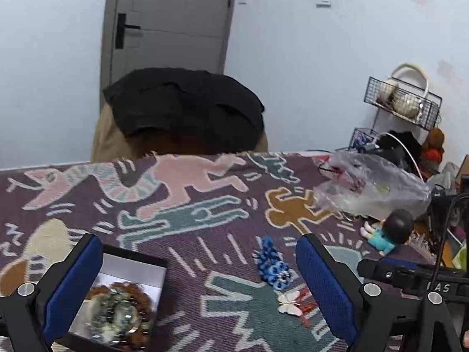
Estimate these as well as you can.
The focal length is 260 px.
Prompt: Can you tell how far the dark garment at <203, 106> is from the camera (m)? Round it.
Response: Around 0.73 m

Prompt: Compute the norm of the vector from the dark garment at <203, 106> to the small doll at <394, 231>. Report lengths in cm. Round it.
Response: Around 58 cm

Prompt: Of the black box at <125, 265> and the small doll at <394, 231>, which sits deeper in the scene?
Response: The small doll

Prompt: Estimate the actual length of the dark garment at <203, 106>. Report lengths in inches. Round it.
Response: Around 19 in

